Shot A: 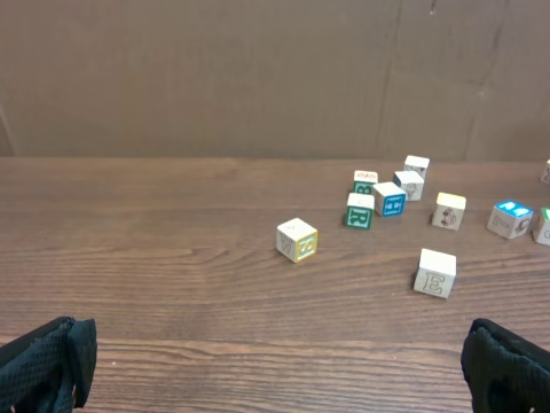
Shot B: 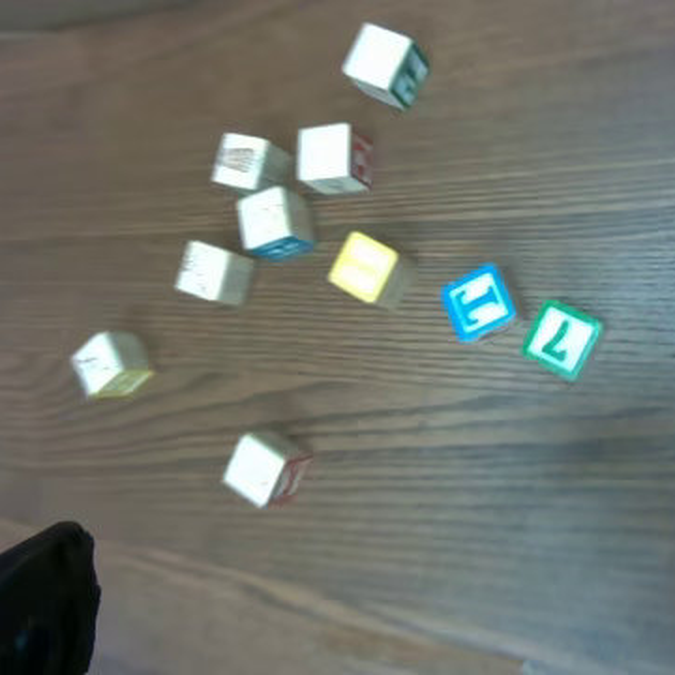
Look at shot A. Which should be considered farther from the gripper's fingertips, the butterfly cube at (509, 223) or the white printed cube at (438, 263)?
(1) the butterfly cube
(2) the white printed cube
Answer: 1
